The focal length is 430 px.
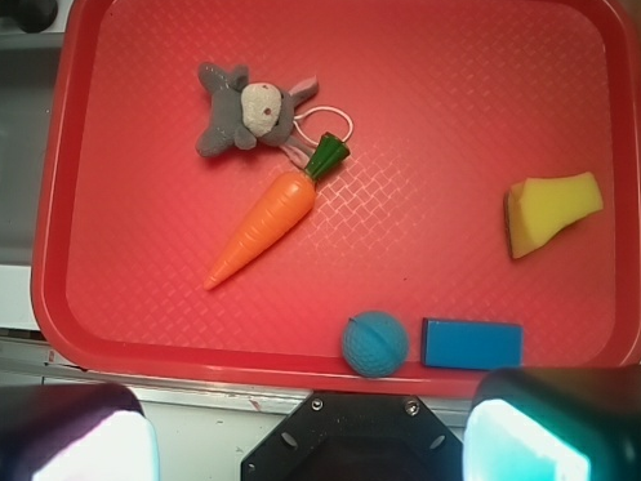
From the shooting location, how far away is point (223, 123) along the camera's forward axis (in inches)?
10.70

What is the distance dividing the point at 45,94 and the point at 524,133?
1.144 feet

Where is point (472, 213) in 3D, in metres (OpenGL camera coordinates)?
(0.103, 0.018, -0.293)

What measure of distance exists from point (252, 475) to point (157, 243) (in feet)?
0.544

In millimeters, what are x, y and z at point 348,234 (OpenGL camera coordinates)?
(19, 4, -289)

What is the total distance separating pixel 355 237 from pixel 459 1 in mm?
192

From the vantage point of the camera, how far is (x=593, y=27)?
313mm

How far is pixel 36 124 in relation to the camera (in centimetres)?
29.8

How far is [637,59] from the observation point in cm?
29.8

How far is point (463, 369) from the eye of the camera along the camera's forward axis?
27.2 centimetres

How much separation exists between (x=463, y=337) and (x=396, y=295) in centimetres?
4.9

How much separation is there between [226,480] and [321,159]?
21.9cm

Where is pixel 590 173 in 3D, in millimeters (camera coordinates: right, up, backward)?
(171, 43, -271)

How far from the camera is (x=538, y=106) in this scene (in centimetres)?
30.4

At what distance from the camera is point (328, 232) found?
0.289m

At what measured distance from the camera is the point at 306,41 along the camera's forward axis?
307 millimetres

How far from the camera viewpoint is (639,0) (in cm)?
29.6

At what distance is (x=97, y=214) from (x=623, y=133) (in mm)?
374
